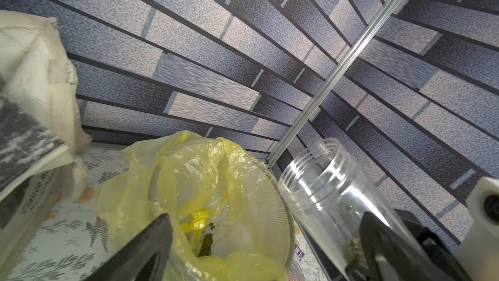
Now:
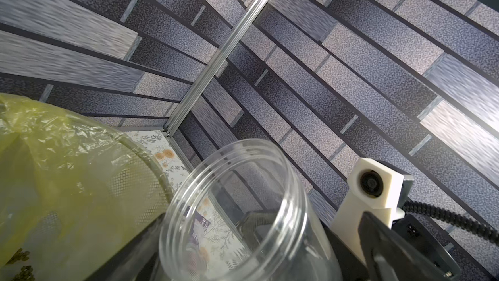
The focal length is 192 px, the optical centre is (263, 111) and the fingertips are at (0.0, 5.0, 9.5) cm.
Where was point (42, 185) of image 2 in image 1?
[228, 182]
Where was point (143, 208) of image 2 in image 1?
[271, 212]
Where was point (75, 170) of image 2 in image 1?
[241, 177]
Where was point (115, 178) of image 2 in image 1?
[257, 187]
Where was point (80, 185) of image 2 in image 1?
[242, 187]
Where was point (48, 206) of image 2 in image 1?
[228, 195]
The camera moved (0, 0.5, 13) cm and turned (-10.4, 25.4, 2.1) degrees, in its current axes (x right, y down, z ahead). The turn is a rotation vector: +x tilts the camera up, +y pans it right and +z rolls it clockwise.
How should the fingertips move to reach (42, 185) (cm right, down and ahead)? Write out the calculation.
Match in image 1: (228, 182)
Lens distortion: small
Corrected for the turn = (228, 182) rotated by (10.4, -25.4, -2.1) degrees = (133, 157)
Parallax in x = 133 - 42 = 91 px
Pixels from centre = 133 - 263 = -130 px
Depth = (focal length * move right - pixels from centre * move ahead) / parallax = (192 * 0 - (-130) * 13) / 91 = (0 - (-1690)) / 91 = 1690 / 91 = 18.6 cm
Right of the camera: about -21.5 cm
Down from the camera: about 6.7 cm
Offset = (right, down, depth) - fingertips = (-21.5, 6.7, 18.6) - (0.0, 5.0, 9.5) = (-21.5, 1.7, 9.1) cm
Between the fingers? no
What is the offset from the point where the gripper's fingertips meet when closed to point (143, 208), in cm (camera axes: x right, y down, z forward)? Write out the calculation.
Match in image 1: (271, 212)
Lens distortion: small
Corrected for the turn = (271, 212) rotated by (10.4, -25.4, -2.1) degrees = (187, 178)
Parallax in x = 187 - 143 = 44 px
Pixels from centre = 187 - 263 = -76 px
Depth = (focal length * move right - pixels from centre * move ahead) / parallax = (192 * 0 - (-76) * 13) / 44 = (0 - (-988)) / 44 = 988 / 44 = 22.5 cm
Right of the camera: about -14.1 cm
Down from the camera: about 10.6 cm
Offset = (right, down, depth) - fingertips = (-14.1, 10.6, 22.5) - (0.0, 5.0, 9.5) = (-14.1, 5.6, 13.0) cm
Between the fingers? no
